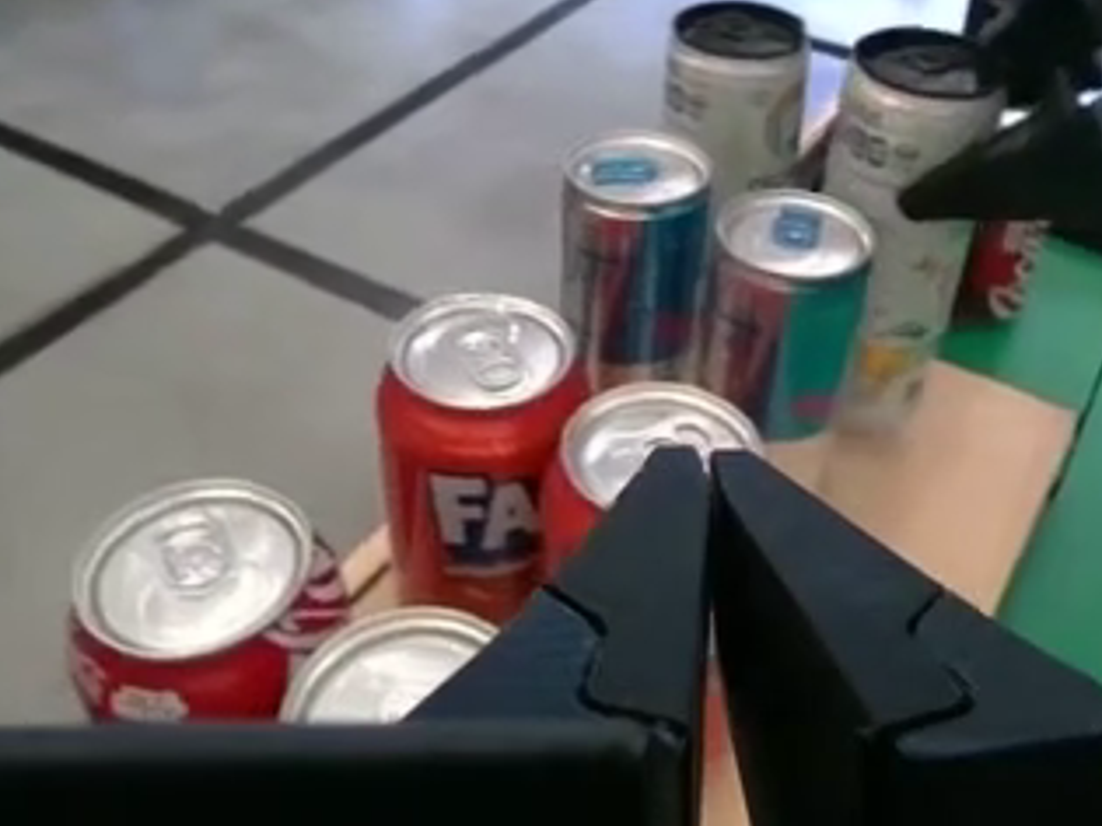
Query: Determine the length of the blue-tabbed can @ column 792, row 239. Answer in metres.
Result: 0.086 metres
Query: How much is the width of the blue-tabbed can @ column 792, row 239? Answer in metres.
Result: 0.050 metres
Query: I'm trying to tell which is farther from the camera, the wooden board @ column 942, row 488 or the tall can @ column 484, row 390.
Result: The wooden board
